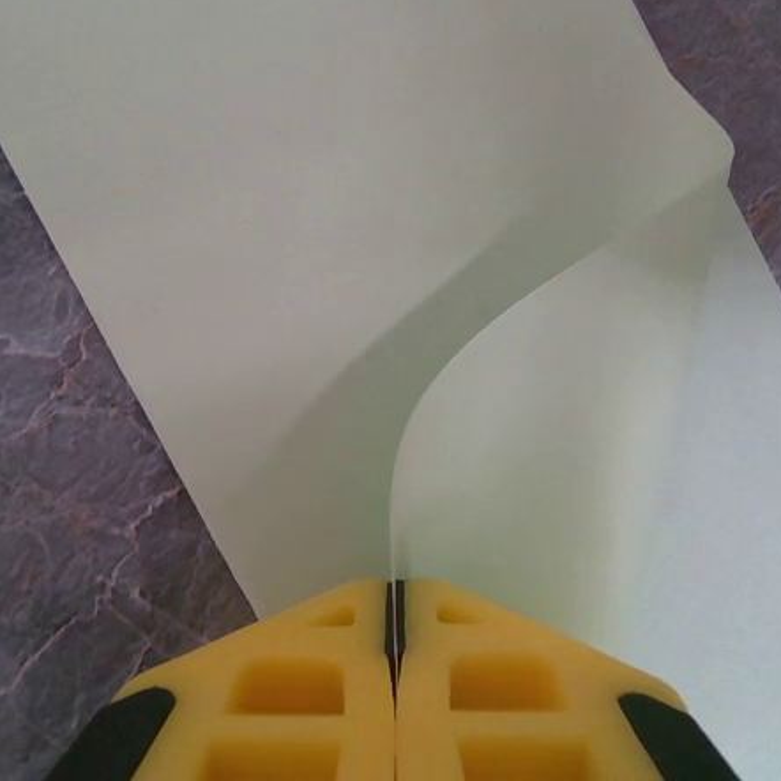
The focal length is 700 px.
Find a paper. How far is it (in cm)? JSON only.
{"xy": [301, 154], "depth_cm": 9.8}
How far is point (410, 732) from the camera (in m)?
0.058
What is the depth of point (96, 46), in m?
0.094
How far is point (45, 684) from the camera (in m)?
0.087
